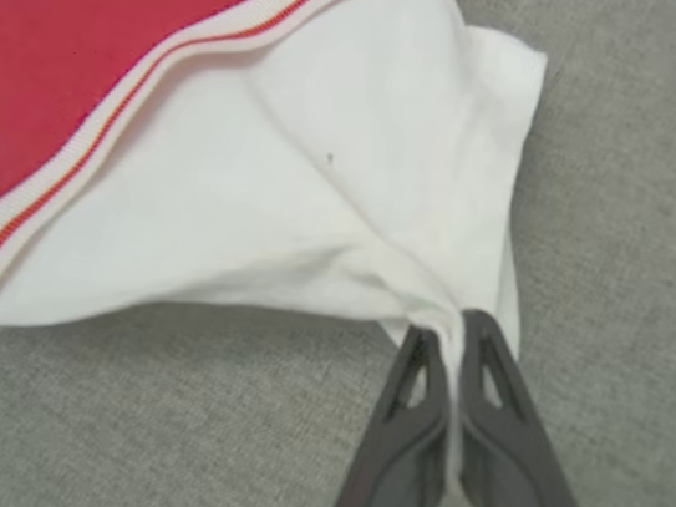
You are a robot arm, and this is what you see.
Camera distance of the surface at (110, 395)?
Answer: 16.1 cm
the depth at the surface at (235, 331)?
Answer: 16.1 cm
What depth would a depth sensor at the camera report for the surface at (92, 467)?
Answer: 15.6 cm
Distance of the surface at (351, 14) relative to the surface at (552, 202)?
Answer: 7.4 cm
